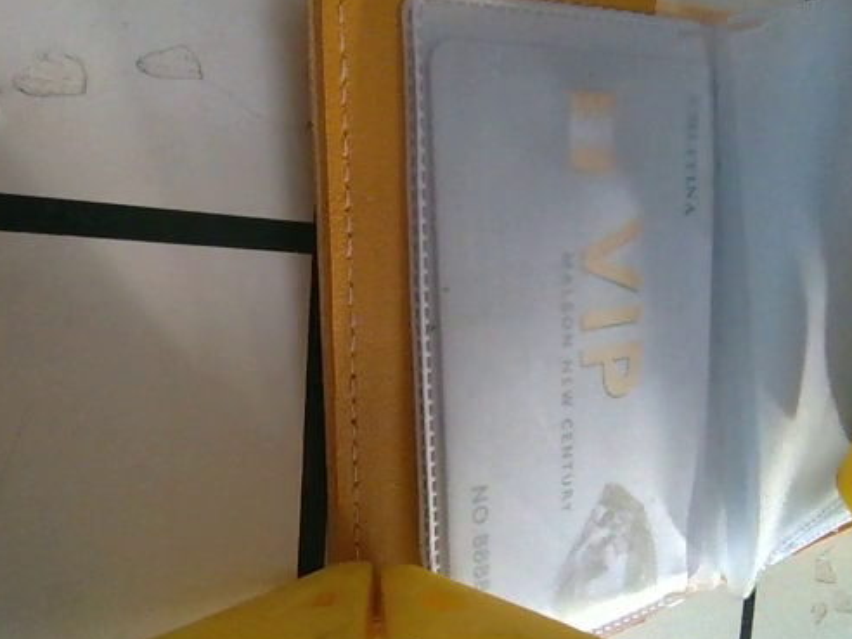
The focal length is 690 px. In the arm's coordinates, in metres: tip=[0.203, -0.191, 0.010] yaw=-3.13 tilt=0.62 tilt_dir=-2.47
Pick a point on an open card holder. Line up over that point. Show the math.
Open card holder: at (364, 274)
Going straight down, the gripper lands at: (360, 585)
Offset right in the picture ≈ -0.002 m
Offset up in the picture ≈ 0.044 m
Picture right, in the arm's axes = (cos(yaw), sin(yaw)) = (cos(-3.13), sin(-3.13)) = (-1.000, -0.012)
Picture up, in the arm's axes = (-sin(yaw), cos(yaw)) = (0.012, -1.000)
Move = offset right * picture right + offset up * picture up = -0.002 * (-1.000, -0.012) + 0.044 * (0.012, -1.000) = (0.003, -0.044) m
Goal = tip + move = (0.203, -0.191) + (0.003, -0.044) = (0.206, -0.235) m
Distance to move = sqrt(0.003^2 + (-0.044)^2) = 0.044 m
Lined up before moving (within 0.02 m)? 0.044 >= 0.02, so no
